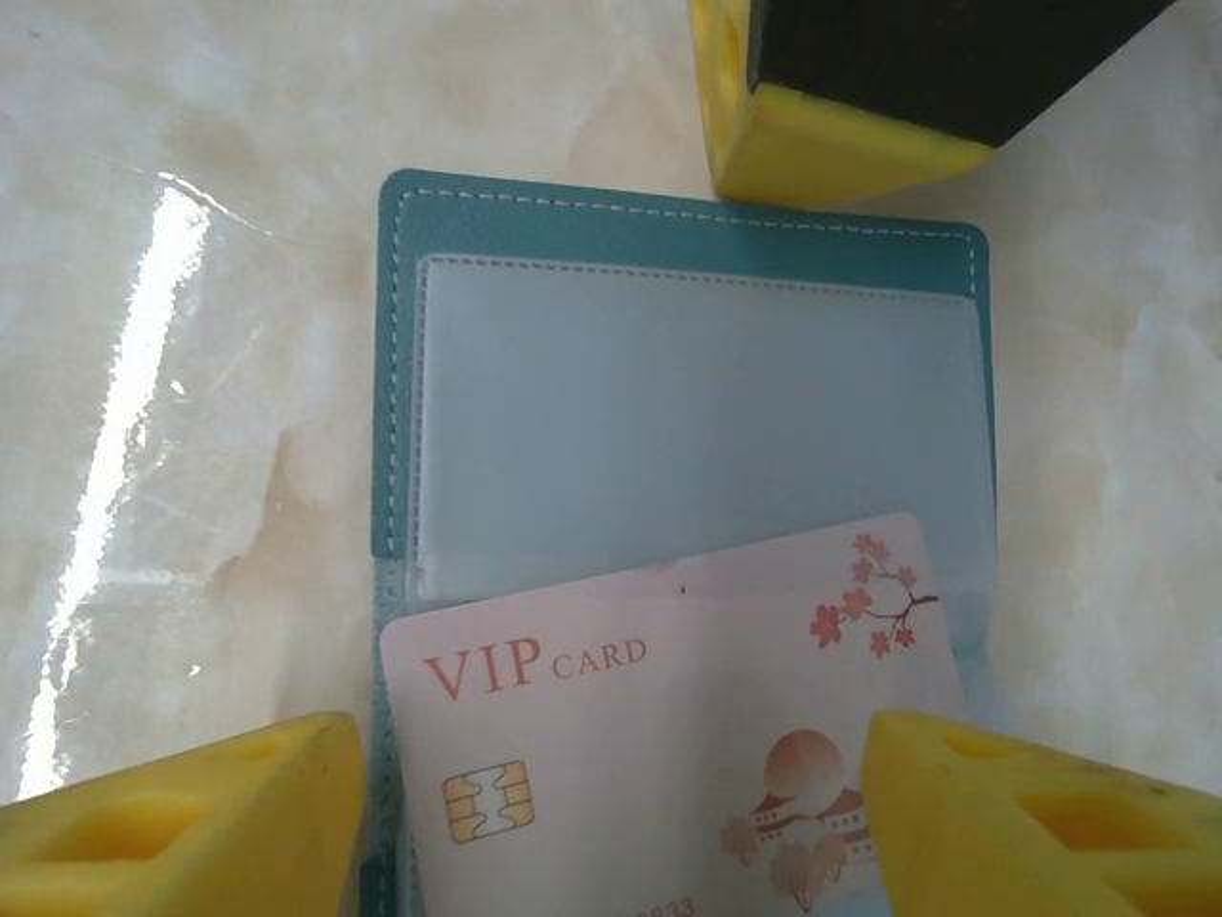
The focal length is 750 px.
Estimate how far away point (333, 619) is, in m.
0.11
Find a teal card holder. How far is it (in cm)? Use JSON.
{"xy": [688, 365], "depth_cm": 13.0}
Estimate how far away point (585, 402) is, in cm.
12.5
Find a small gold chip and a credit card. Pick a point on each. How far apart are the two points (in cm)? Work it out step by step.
Small gold chip: pixel (491, 805), depth ≈ 10.2 cm
Credit card: pixel (669, 709), depth ≈ 10.9 cm
Offset across the image ≈ 2.7 cm
Depth offset = 10.9 - 10.2 = 0.7 cm
Total distance = sqrt(offset across the image^2 + depth offset^2) = sqrt(2.7^2 + 0.7^2) = 2.8 cm
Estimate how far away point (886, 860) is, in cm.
8.8
